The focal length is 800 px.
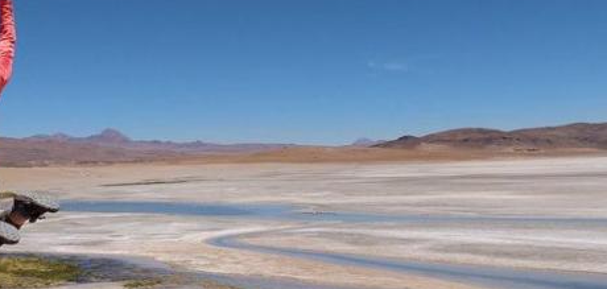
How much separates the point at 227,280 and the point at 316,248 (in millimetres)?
7267

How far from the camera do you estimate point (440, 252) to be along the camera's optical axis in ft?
92.3

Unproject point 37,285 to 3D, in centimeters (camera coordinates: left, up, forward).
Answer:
(775, -413, 2310)

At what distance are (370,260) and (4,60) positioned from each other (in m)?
22.0

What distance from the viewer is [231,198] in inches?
2483

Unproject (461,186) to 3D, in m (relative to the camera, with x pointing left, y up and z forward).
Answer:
(-12.94, -3.49, 65.49)

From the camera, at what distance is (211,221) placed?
4341cm

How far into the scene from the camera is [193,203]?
58.0 m

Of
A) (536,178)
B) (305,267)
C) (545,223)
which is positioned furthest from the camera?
(536,178)

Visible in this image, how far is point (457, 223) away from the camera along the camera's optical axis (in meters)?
37.0

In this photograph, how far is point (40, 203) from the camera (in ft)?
19.2

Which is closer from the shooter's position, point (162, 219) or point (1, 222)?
point (1, 222)

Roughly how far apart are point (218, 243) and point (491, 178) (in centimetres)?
4900

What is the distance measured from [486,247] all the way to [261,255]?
26.6 ft

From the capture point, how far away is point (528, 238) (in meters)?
30.8

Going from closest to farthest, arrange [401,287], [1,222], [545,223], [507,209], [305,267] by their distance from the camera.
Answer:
[1,222], [401,287], [305,267], [545,223], [507,209]

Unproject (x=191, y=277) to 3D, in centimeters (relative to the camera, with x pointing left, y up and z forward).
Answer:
(340, -408, 2424)

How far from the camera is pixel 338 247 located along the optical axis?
3051 cm

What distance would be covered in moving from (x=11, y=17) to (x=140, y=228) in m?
34.4

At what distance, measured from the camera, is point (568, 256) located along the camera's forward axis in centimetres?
2625

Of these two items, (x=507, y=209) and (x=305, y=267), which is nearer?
(x=305, y=267)

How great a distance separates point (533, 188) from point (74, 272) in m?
42.6

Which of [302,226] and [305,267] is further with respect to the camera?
[302,226]
